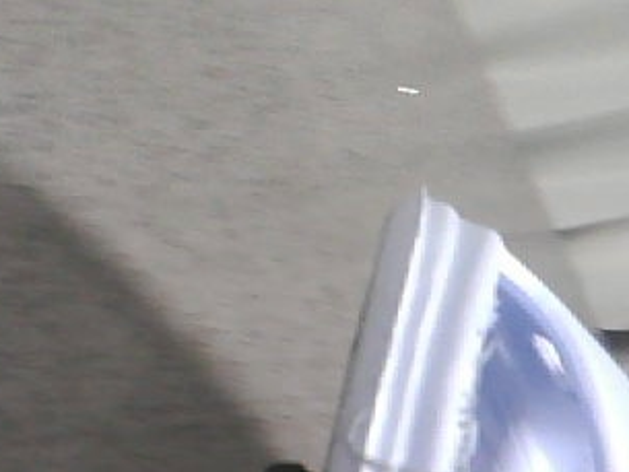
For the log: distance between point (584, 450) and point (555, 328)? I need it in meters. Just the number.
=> 0.02
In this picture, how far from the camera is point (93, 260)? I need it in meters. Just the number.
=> 0.26
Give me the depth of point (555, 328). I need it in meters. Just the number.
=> 0.15
